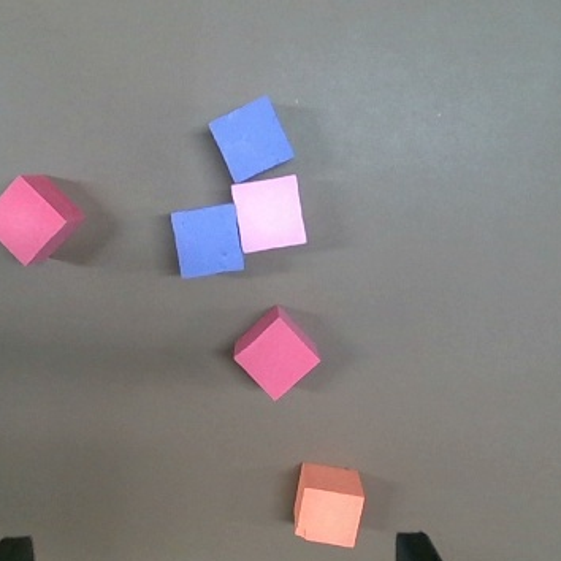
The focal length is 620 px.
Q1. If I drew a straight line from the pink block @ (34, 217) to the red matte foam cube @ (328, 492), how long would it be?
A1. 38.8cm.

Q2. To grasp the red matte foam cube @ (328, 492), what opening width is needed?
A2. 6.6cm.

Q3. What's the camera depth reading for the pink block @ (34, 217)?
A3. 55.5cm.

Q4. For this image, determine the depth of the red matte foam cube @ (328, 492).
A4. 61.9cm.

